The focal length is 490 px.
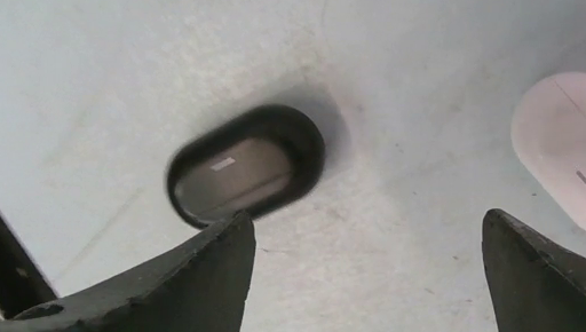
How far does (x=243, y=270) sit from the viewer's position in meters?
0.142

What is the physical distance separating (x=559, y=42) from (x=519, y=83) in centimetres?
1.9

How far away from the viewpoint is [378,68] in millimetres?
183

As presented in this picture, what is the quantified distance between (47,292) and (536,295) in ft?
0.814

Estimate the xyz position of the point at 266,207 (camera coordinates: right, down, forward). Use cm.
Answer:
(-1.0, 1.6, 19.5)

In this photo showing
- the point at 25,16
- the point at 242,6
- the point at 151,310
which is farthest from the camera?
the point at 25,16

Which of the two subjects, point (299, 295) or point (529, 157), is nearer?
point (529, 157)

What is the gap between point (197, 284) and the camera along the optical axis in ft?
0.346

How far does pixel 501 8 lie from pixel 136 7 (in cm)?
13.8

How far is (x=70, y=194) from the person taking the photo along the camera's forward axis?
238mm

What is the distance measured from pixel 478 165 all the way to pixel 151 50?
13.7cm

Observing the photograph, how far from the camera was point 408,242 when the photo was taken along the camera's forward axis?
20.4cm

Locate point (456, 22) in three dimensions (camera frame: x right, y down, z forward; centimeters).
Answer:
(5.9, -5.2, 17.0)

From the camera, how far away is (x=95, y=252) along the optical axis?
9.68 inches

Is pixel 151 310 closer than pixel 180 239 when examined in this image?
Yes

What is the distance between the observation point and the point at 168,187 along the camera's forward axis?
0.199 m

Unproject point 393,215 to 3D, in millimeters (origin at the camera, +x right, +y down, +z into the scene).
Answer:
(42, 21, 201)

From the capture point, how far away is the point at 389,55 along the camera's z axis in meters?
0.181

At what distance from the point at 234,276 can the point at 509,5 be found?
0.129m

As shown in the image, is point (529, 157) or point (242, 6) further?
point (242, 6)

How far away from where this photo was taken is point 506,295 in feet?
0.380

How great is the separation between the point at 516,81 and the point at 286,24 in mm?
88

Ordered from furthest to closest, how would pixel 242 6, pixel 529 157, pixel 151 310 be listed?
pixel 242 6
pixel 529 157
pixel 151 310
